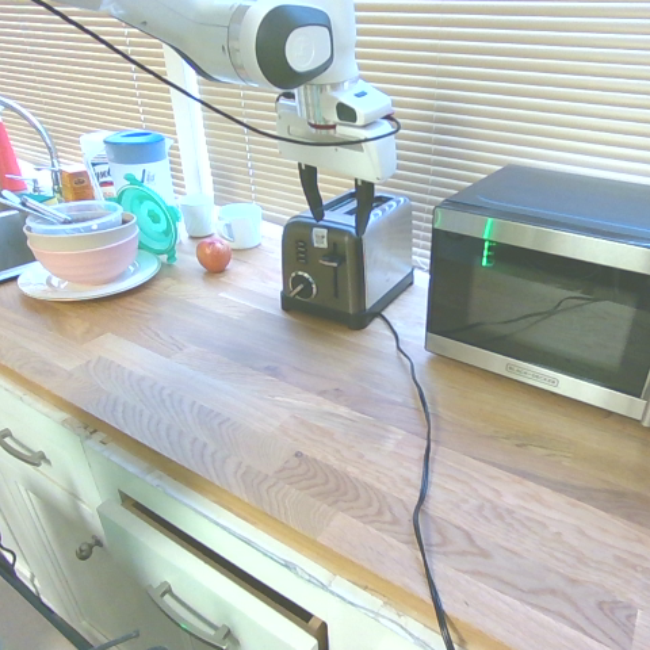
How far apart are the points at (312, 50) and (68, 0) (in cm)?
24.6
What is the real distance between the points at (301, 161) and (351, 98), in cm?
15.9
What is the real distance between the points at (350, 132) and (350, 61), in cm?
8.2
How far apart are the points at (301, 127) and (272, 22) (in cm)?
20.1
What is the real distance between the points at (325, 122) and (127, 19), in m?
0.249
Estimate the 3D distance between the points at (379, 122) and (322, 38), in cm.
12.3
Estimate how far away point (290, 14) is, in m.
0.566
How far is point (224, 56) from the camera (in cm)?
60.5
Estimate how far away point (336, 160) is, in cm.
74.6
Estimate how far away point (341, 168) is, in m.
0.748
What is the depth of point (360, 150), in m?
0.710
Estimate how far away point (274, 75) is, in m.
0.588
